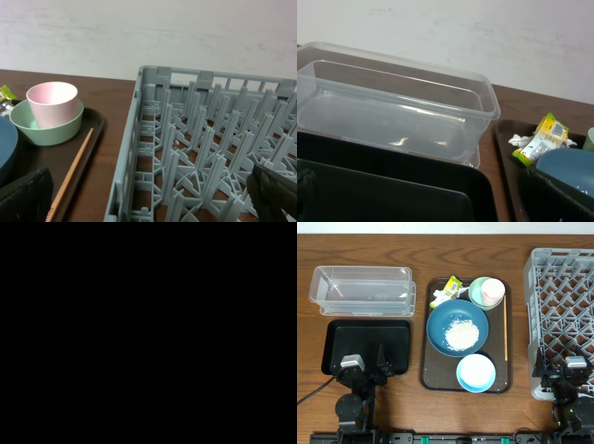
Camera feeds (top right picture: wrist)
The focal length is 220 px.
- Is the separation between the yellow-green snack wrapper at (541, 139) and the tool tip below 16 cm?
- No.
